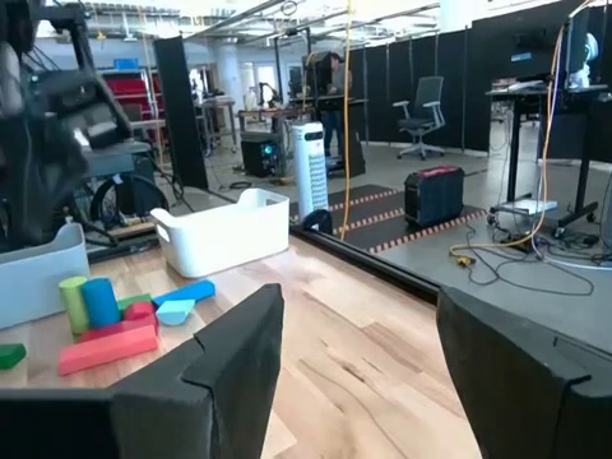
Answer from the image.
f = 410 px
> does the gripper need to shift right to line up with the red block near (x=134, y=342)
No.
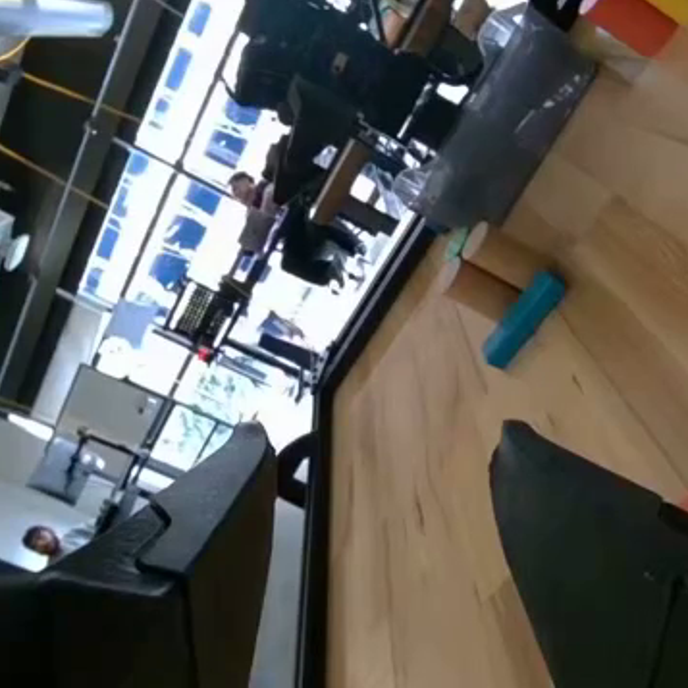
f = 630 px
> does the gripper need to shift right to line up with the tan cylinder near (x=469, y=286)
Yes.
